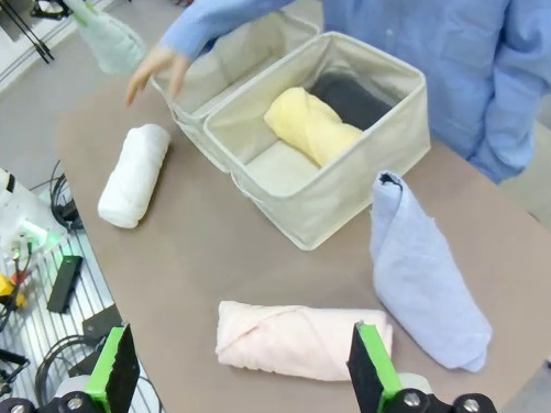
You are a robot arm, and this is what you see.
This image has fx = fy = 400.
Comparing how far the white roll at (122, 205) and the pink terry roll at (298, 341) are from the camera, the nearer is the pink terry roll.
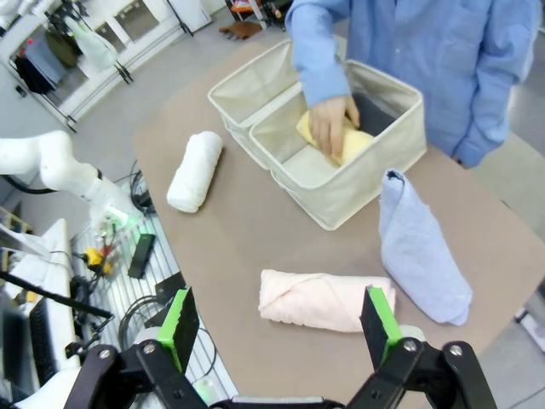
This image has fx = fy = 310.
Comparing how far the white roll at (186, 195) and the pink terry roll at (326, 302) are from the camera, the nearer is the pink terry roll.
